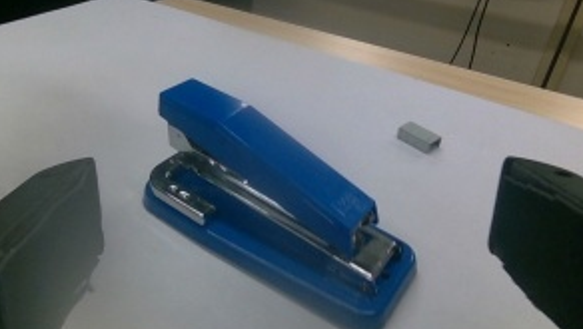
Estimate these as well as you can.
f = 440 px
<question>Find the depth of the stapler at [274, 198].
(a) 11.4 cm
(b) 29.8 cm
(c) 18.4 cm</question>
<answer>c</answer>
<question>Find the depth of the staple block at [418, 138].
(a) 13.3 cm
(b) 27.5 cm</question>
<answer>b</answer>
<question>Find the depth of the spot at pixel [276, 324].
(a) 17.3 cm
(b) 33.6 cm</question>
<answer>a</answer>
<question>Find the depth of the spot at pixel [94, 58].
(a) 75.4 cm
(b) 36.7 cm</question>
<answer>b</answer>
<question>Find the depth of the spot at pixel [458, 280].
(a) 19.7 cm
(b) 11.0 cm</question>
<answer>a</answer>
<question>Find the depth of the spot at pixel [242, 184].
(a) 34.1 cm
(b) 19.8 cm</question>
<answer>b</answer>
